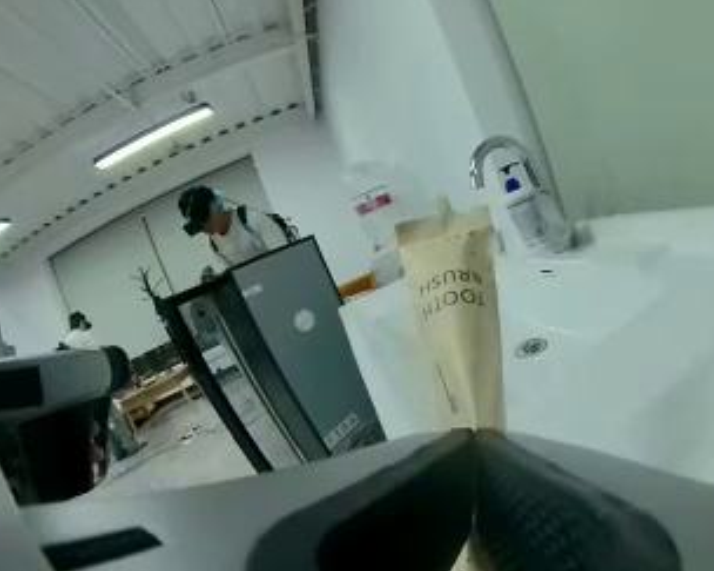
The point at (x=219, y=457) is how far from the flat beige toothbrush packet at (x=454, y=318) (metres)?
Answer:
2.81 metres.
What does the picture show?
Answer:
A gripper holds a beige packet beside a white sink, with people wearing headgear in a large room behind.
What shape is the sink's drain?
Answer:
Round
I'm trying to tell which is farther from the camera, the point at (x=219, y=457) or the point at (x=308, y=363).
Answer:
The point at (x=219, y=457).
What depth does the camera see the point at (x=355, y=205) at (metres)?
Answer:
1.83 metres.
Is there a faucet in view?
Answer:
Yes, there is.
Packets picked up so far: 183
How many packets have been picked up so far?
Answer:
183 packets
What's the depth to the flat beige toothbrush packet at (x=454, y=318) (metres)?
Answer:
0.11 metres.
